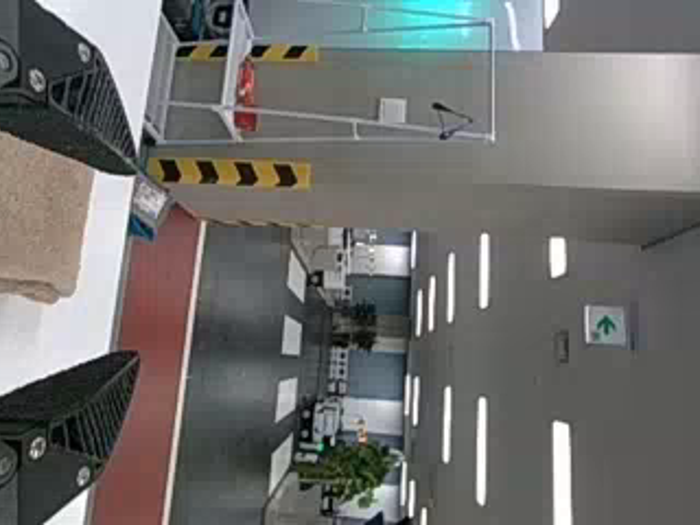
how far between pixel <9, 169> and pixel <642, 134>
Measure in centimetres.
241.9 centimetres
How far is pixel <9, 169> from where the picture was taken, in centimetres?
32.2 centimetres
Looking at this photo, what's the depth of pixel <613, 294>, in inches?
124.1 inches
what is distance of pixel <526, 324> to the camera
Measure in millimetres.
4749 millimetres
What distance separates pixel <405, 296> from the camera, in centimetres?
1338.0 centimetres
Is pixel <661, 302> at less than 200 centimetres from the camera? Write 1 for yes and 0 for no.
0
